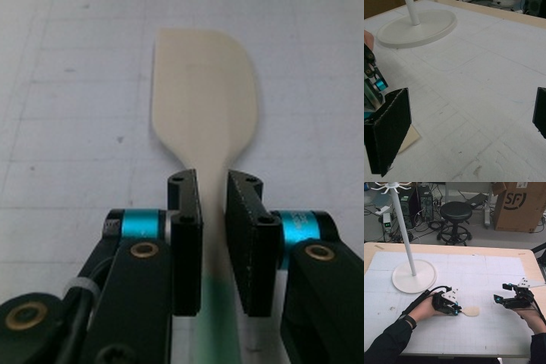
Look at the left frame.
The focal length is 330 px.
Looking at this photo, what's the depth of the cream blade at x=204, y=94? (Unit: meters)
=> about 0.121 meters
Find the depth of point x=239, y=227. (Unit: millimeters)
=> about 82 millimeters
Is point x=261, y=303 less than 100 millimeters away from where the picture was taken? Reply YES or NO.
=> YES
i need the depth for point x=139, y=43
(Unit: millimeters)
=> about 149 millimeters
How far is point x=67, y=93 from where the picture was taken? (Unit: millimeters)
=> about 137 millimeters
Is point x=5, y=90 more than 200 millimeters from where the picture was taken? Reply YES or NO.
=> NO
